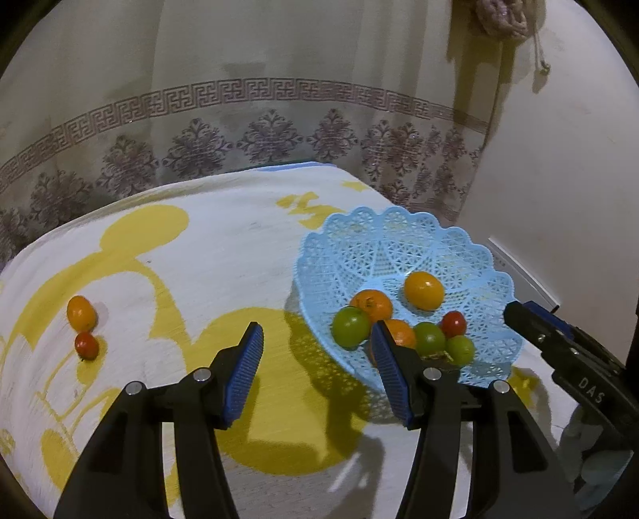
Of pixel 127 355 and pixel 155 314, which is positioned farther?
pixel 155 314

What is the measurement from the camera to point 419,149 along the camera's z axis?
0.541 m

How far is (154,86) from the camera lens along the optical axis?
270mm

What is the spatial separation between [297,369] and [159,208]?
327 mm

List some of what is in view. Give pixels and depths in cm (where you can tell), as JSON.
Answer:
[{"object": "orange fruit", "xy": [81, 313]}, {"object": "red tomato", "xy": [87, 345]}, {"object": "light blue lattice basket", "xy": [399, 235], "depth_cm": 27.3}]

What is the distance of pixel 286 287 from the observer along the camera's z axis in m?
0.243

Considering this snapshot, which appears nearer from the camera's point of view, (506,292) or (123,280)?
(506,292)

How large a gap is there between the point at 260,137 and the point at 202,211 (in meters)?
0.236

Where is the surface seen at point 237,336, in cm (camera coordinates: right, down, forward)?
(-6.9, 6.3, 20.0)

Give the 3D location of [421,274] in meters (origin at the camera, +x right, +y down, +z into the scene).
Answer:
(0.101, 0.010, 0.222)

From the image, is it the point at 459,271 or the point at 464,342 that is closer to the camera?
the point at 464,342

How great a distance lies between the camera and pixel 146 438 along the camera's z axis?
0.046m

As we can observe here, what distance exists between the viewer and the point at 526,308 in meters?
0.121

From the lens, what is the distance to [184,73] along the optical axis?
283mm

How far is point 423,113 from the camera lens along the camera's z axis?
47.7 cm

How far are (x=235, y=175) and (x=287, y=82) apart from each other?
8.96 inches

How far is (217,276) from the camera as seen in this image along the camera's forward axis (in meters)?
0.244

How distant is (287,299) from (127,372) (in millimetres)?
171
